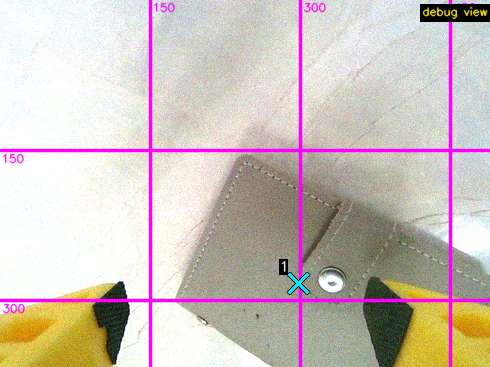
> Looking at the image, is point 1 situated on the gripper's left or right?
Right, no doubt.
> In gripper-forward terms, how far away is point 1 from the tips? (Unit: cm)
Approximately 2.3 cm.
